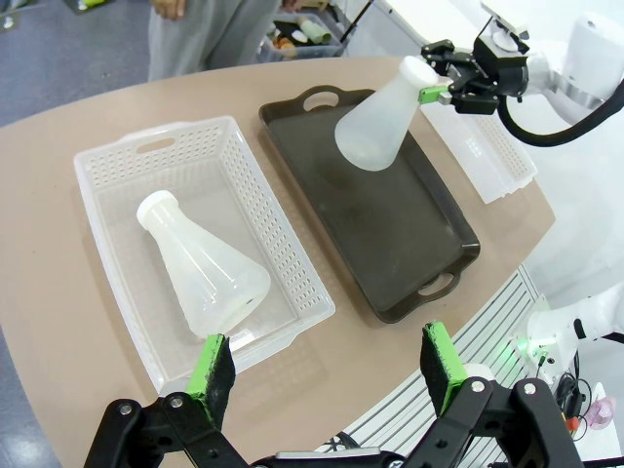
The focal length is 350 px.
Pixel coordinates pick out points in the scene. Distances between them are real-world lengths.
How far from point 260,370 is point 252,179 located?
0.777ft

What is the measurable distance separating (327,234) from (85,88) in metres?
1.598

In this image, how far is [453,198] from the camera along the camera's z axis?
2.056 feet

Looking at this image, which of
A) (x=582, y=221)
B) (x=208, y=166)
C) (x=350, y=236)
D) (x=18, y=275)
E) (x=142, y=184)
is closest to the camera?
(x=18, y=275)

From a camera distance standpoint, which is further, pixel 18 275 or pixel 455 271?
pixel 455 271

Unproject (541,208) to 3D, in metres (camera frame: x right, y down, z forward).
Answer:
(0.632, -0.083, 0.826)

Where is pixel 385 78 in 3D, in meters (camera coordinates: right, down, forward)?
(0.171, -0.368, 0.746)

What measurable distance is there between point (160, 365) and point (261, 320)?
13.7 centimetres

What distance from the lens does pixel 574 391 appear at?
0.785 metres

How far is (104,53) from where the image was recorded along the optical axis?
148.5 centimetres

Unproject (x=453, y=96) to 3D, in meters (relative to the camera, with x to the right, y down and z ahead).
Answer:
(0.178, -0.178, 0.393)

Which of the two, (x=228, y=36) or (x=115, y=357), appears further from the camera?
(x=228, y=36)

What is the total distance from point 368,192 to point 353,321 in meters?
0.218

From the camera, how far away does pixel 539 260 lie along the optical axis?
4.921 feet

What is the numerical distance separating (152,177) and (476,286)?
1.875ft

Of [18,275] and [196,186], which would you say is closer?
[18,275]

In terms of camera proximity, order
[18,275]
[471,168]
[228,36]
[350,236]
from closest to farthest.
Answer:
[18,275] < [350,236] < [471,168] < [228,36]

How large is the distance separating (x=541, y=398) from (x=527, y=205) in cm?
87.9

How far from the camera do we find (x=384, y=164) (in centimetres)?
51.2

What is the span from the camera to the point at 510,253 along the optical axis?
27.00 inches

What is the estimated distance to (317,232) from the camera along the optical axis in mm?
513

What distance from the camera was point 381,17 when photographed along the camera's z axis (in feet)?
5.812

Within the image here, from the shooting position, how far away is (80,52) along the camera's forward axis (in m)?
1.427
